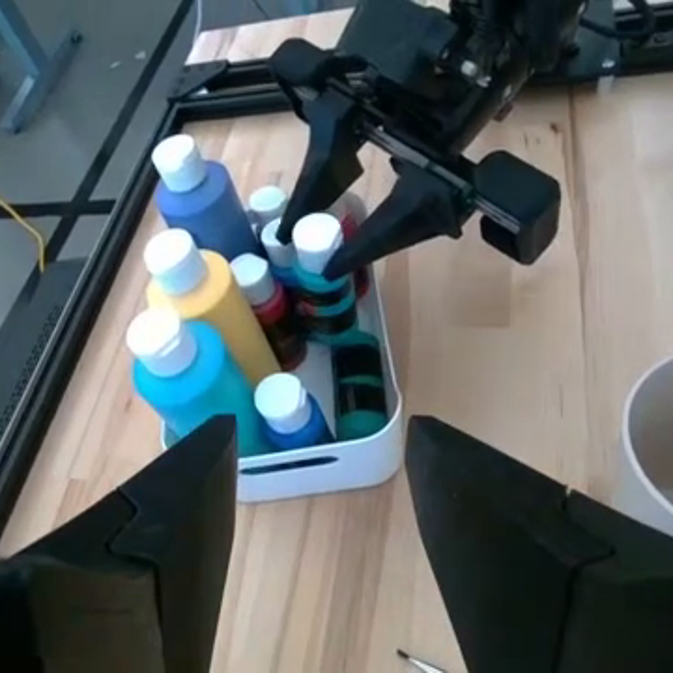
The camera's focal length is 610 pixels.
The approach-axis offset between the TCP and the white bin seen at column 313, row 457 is 18.9cm.
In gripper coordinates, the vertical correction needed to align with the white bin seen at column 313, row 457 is 11.4cm down.
